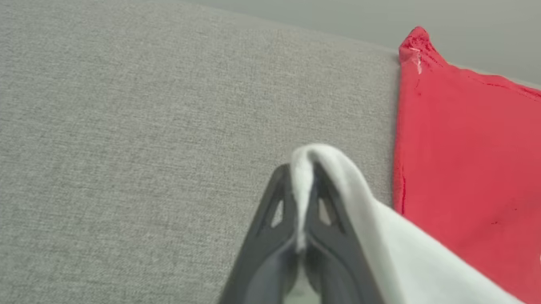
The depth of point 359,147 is 239 mm.
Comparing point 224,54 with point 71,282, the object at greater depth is point 224,54.
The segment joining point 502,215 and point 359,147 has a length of 91 mm.
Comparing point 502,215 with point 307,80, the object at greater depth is point 307,80.
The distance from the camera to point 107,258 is 158 mm.
